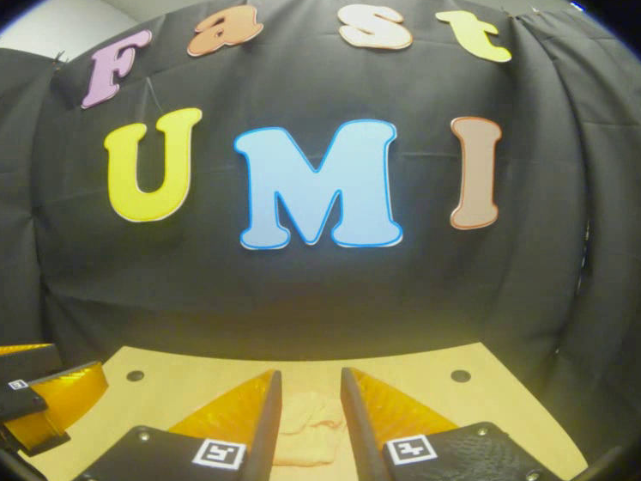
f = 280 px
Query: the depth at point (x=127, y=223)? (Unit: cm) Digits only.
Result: 60
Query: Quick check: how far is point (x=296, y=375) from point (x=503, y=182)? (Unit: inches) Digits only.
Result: 30
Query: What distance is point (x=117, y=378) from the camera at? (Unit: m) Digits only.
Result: 0.47
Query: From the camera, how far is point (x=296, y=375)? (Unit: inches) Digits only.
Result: 23
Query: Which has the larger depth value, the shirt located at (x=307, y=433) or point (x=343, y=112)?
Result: point (x=343, y=112)
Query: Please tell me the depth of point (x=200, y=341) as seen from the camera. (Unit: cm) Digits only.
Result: 66
